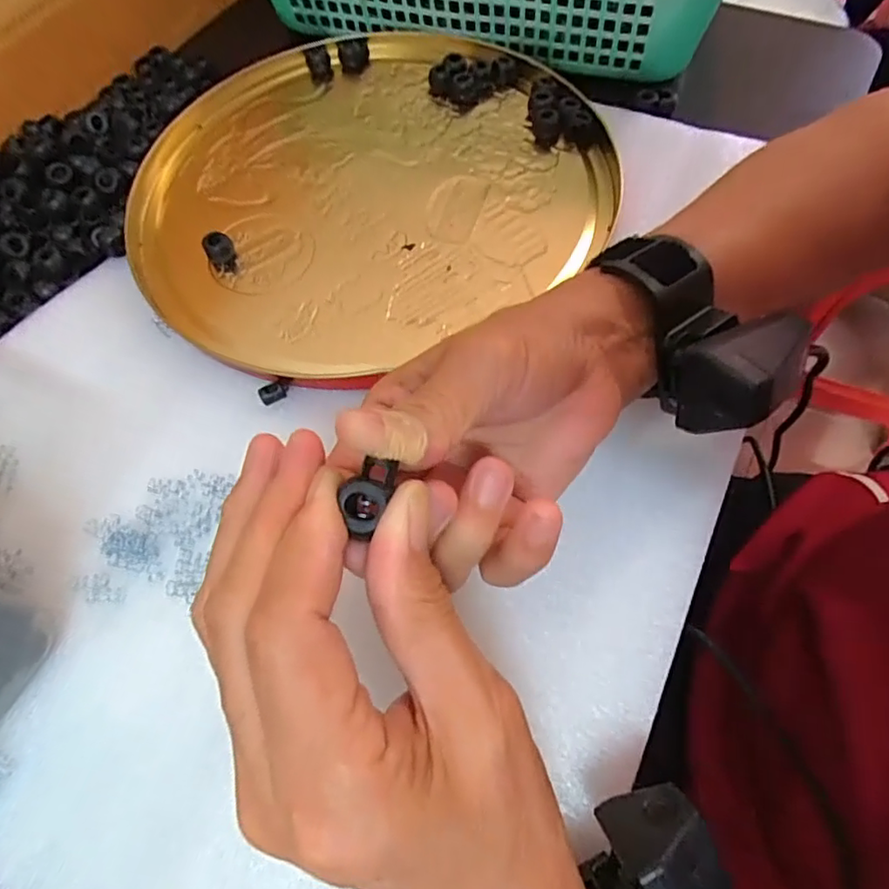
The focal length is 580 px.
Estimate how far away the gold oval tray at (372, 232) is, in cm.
36.6
